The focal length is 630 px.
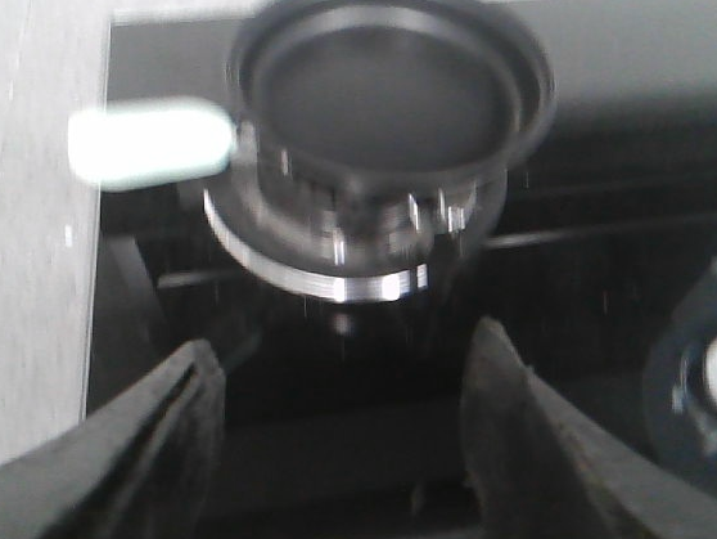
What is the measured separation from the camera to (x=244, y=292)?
1.108 feet

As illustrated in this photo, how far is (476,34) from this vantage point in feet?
1.132

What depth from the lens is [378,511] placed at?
0.283 metres

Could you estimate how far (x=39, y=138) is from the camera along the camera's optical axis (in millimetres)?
393

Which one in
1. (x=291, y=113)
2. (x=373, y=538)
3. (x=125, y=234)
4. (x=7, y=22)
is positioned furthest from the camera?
(x=7, y=22)

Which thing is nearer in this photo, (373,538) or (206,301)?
(373,538)

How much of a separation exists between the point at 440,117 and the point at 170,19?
25.1cm

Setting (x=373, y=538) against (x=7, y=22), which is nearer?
(x=373, y=538)

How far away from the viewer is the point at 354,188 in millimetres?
276

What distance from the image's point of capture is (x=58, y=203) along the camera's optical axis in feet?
1.203

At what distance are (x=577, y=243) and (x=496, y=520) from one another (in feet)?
0.946

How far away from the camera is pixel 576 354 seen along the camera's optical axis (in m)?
0.329

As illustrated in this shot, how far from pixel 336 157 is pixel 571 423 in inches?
9.11

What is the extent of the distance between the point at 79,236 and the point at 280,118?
13.7cm

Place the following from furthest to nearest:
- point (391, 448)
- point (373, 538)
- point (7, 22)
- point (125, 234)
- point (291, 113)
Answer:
point (7, 22) → point (125, 234) → point (291, 113) → point (391, 448) → point (373, 538)

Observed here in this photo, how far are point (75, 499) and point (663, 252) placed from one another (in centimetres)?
36.4

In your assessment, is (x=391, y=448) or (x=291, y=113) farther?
(x=291, y=113)

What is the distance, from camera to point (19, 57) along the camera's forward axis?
0.432 metres

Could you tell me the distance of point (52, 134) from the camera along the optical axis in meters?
0.395

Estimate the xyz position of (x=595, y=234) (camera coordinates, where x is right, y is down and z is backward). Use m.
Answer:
(0.139, -0.020, -0.371)

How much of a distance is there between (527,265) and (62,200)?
27.1cm

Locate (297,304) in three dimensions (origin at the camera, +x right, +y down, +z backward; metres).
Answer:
(-0.032, 0.018, -0.335)

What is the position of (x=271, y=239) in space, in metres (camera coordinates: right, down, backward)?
(-0.047, -0.016, -0.338)
